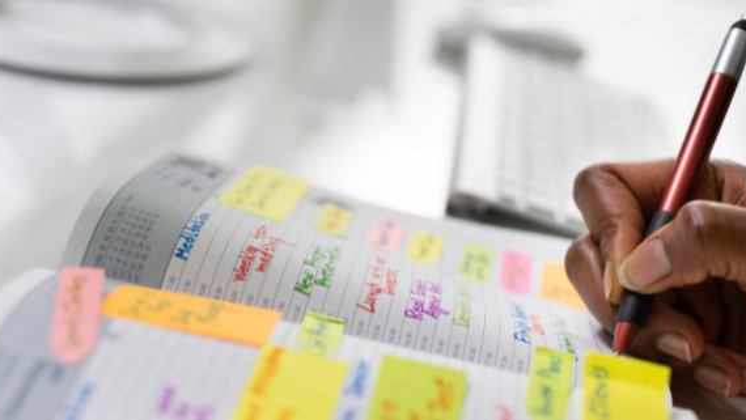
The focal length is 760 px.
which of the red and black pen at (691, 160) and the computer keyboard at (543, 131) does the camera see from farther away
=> The computer keyboard is deeper.
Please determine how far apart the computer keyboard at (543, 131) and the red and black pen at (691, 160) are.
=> The distance is about 7.4 in.
